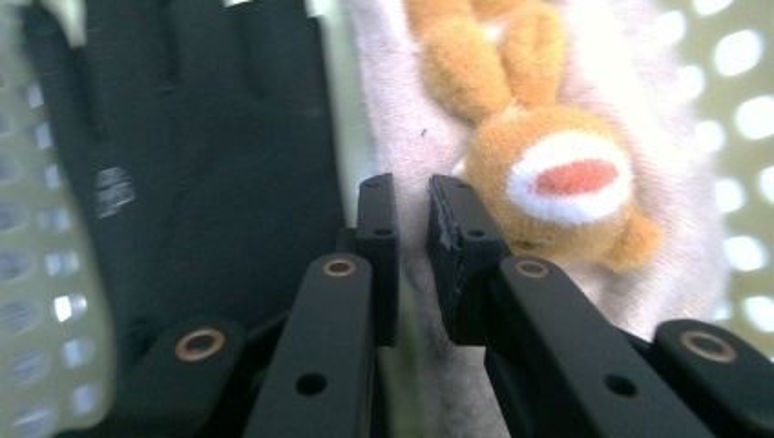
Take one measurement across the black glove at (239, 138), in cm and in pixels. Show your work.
Physical span ≈ 8.5 cm
Edges: (74, 187), (330, 112)
Span in the image = √((330 - 74)² + (187 - 112)²) = 267 px
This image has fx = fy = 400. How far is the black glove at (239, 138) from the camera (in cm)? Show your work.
Depth = focal length × physical span / span in the image = 400 × 8.5 / 267 = 12.7 cm
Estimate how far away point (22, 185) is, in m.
0.126
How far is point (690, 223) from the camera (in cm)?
10.3
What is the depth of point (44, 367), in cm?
11.9
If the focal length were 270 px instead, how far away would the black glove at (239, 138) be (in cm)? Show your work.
Depth = focal length × physical span / span in the image = 270 × 8.5 / 267 = 8.6 cm
